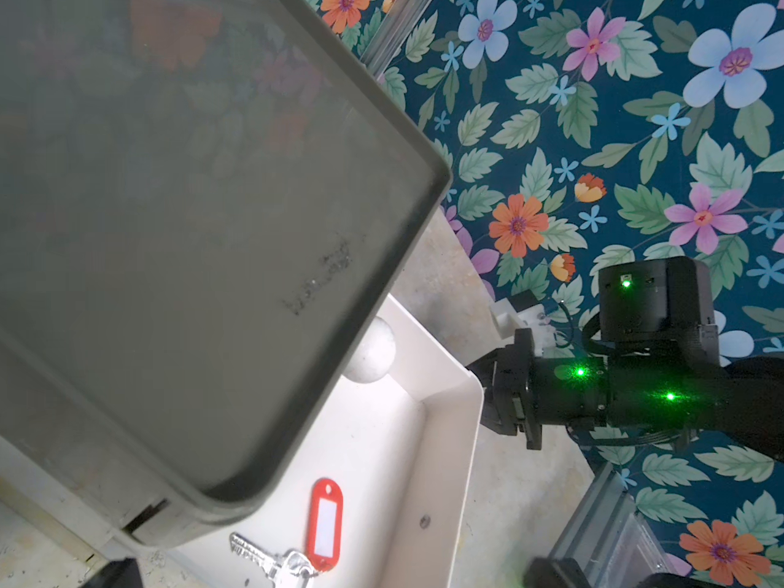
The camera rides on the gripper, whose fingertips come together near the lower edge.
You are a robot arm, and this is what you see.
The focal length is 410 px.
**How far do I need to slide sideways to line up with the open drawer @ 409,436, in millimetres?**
51 millimetres to the right

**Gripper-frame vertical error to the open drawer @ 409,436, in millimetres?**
108 millimetres down

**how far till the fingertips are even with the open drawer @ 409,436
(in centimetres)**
approximately 18.6 centimetres

